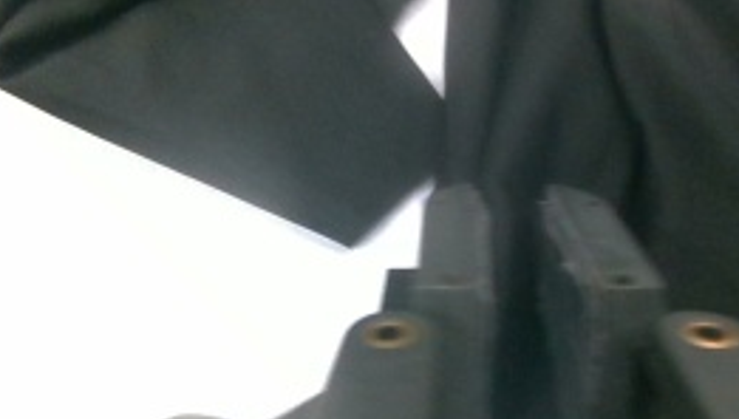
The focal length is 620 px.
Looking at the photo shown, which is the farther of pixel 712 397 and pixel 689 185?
pixel 689 185

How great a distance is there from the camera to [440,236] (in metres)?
0.088

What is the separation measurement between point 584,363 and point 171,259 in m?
0.094

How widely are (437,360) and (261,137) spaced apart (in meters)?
0.072

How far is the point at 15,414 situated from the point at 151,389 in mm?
25

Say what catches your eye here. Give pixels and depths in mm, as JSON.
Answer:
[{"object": "black fabric", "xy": [522, 128], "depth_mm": 121}]

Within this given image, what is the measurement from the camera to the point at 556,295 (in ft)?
0.275

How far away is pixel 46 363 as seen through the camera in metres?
0.131

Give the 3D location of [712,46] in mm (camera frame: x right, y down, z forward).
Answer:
(78, -37, 130)

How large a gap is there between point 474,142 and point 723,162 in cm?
5.1

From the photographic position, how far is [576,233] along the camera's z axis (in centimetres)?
8.4

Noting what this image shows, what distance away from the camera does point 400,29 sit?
5.51 inches

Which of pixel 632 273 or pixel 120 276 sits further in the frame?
pixel 120 276

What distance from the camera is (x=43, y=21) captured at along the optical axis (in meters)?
0.135

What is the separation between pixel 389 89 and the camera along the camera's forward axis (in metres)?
0.132

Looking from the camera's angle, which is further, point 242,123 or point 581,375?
point 242,123

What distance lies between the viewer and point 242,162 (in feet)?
0.404

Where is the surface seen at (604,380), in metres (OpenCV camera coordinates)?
(0.028, 0.020, 0.070)
